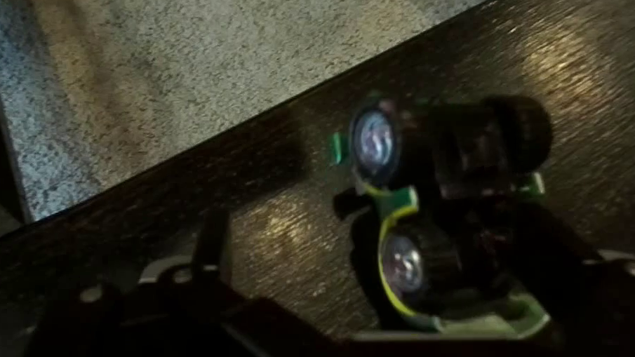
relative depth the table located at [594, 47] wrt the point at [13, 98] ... -48 cm
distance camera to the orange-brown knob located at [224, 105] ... No orange-brown knob in view
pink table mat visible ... NO
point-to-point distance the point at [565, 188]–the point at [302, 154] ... 10 cm
